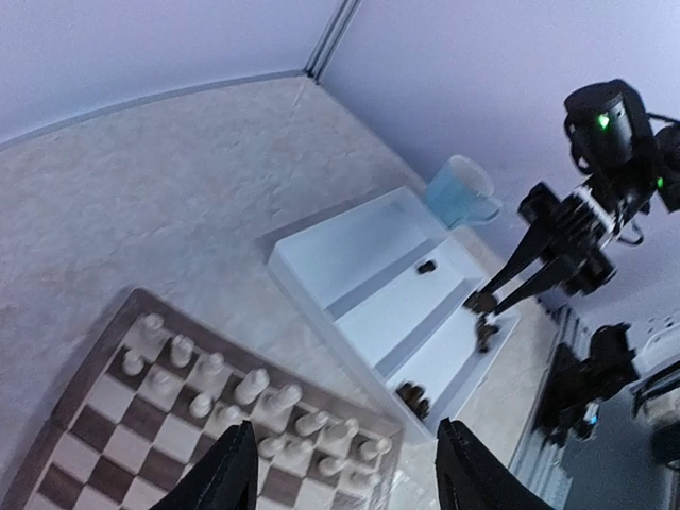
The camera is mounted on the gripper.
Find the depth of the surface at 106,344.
262 millimeters
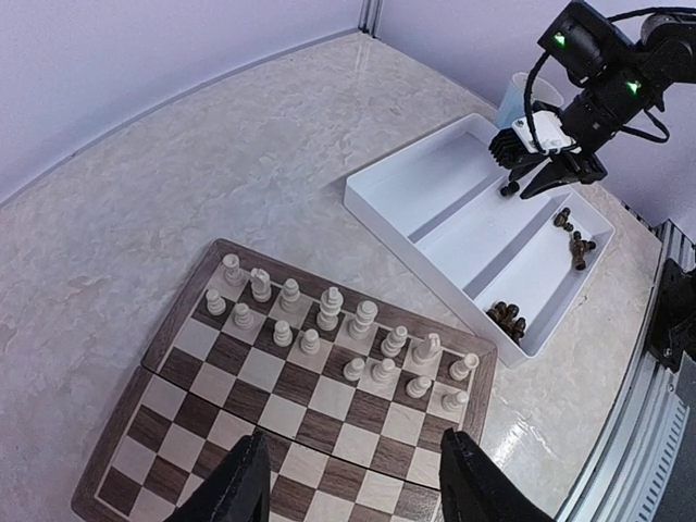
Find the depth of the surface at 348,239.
408 millimeters
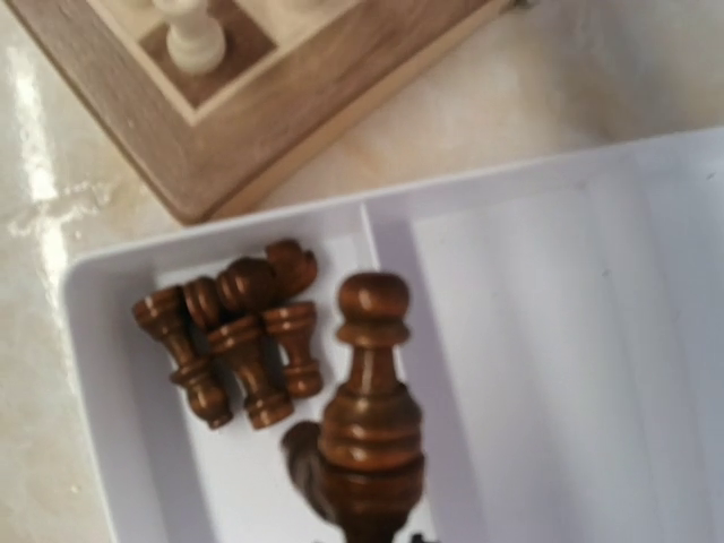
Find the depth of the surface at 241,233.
149 millimeters
